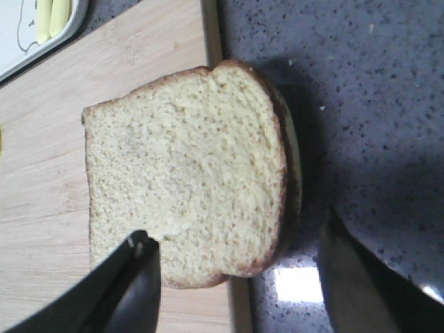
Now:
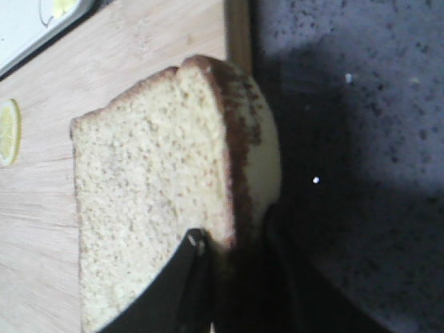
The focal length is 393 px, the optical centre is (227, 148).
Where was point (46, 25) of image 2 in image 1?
[26, 50]
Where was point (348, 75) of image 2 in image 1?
[291, 60]
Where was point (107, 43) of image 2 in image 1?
[99, 56]
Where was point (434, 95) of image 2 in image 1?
[343, 66]
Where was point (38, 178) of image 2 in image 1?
[24, 181]
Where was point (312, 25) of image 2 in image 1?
[264, 31]
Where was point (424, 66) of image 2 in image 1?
[336, 49]
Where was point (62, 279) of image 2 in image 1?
[55, 261]
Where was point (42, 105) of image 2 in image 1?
[28, 116]
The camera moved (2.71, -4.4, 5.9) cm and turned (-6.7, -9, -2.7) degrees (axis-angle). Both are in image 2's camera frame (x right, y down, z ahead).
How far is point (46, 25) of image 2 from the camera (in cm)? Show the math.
Match in image 1: (26, 50)
Lens distortion: small
Corrected for the turn = (26, 50) rotated by (6.7, 9, 2.7) degrees = (99, 0)
Shift in x = 99 − 46 = 53 px
Pixels from centre = 99 − 227 = -128 px
Depth = (focal length × move right − pixels from centre × move ahead) / shift = (393 × 2.71 − (-128) × 5.9) / 53 = (1065.03 − (-755.2)) / 53 = 1820.23 / 53 = 34.3 cm
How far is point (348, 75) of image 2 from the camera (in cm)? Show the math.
Match in image 1: (291, 60)
Lens distortion: small
Corrected for the turn = (291, 60) rotated by (6.7, 9, 2.7) degrees = (366, 10)
Shift in y = 10 − 75 = -65 px
Pixels from centre = 10 − 148 = -138 px
Depth = (focal length × move down − pixels from centre × move ahead) / shift = (393 × (-4.4) − (-138) × 5.9) / (-65) = (-1729.2 − (-814.2)) / (-65) = -915 / (-65) = 14.1 cm
